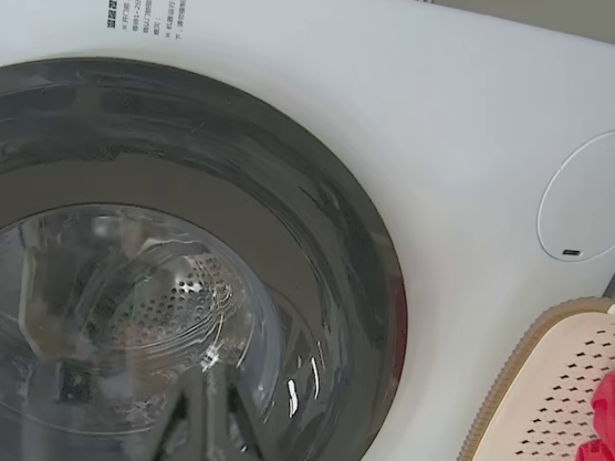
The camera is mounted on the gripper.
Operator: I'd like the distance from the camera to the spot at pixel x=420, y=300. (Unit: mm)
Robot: Somewhere near 480 millimeters.
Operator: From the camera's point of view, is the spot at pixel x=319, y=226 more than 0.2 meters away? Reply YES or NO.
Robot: YES.
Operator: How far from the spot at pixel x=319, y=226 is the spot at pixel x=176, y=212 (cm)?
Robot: roughly 10.3 centimeters
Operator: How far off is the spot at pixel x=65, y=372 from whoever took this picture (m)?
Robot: Around 0.463 meters.
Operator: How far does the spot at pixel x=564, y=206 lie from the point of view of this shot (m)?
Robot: Estimated at 0.482 meters.
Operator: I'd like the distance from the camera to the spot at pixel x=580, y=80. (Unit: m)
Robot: Somewhere near 0.439 meters.
